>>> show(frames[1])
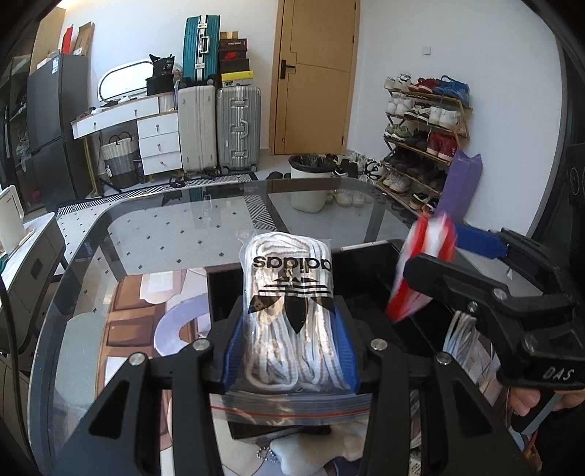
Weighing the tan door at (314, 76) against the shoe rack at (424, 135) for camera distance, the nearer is the shoe rack.
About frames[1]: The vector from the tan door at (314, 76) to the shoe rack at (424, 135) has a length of 133.4 cm.
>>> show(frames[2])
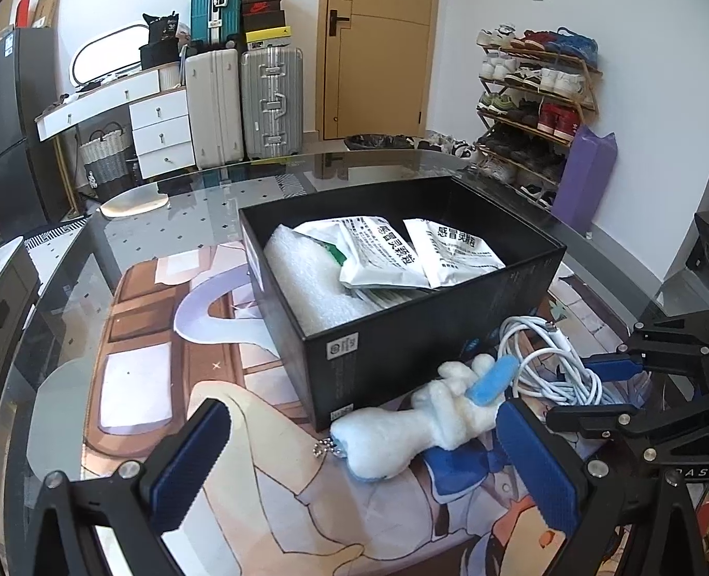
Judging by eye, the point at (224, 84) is 136.8 cm from the camera.
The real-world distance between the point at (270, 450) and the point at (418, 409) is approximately 7.8 cm.
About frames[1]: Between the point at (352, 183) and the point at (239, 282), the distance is 48.8 cm.
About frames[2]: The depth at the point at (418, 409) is 14.4 cm.
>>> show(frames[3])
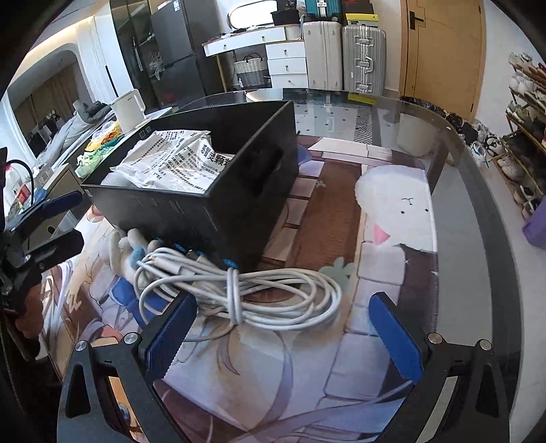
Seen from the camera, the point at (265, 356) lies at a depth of 10.5 cm.
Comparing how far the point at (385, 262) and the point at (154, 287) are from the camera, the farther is the point at (385, 262).
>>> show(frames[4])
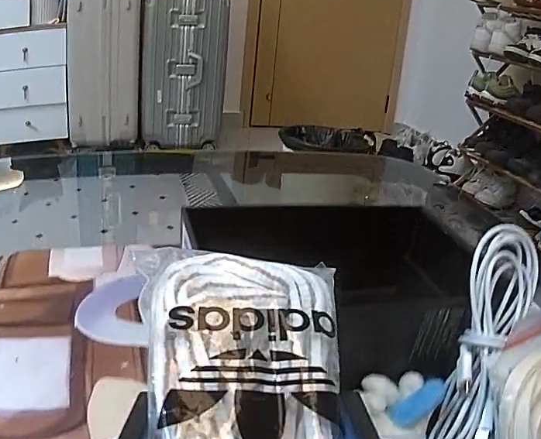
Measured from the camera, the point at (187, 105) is 192.8 cm away.
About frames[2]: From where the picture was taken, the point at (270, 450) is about 14.3 cm away.
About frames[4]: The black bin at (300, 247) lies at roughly 32.3 cm from the camera.
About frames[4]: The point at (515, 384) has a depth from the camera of 18.0 cm.
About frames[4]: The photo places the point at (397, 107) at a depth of 278.7 cm.
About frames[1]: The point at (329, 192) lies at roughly 53.4 cm from the camera.
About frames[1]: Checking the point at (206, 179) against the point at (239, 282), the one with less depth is the point at (239, 282).
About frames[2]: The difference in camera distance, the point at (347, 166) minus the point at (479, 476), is 37.9 cm.
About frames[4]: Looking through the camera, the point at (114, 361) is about 25.9 cm away.
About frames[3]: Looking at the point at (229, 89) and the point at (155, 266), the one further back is the point at (229, 89).
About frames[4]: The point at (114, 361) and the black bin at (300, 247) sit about 14.3 cm from each other.
